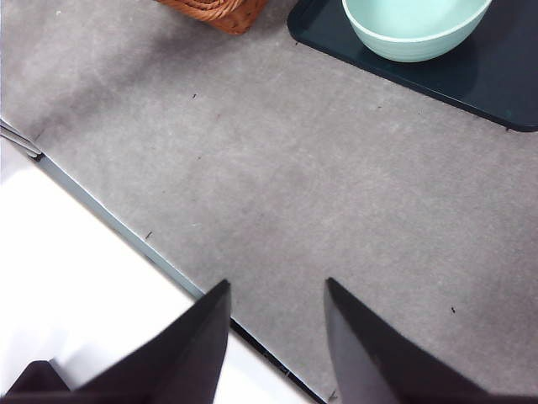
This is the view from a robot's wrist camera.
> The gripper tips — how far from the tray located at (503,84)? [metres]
0.295
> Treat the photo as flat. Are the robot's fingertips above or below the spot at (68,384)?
above
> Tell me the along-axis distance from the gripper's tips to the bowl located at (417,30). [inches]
11.1
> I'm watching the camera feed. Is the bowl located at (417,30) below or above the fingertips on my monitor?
above
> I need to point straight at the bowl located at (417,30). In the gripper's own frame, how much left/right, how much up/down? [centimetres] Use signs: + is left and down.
[-13.1, -9.1]
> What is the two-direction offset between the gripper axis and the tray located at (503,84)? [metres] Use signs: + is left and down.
[-0.188, -0.048]
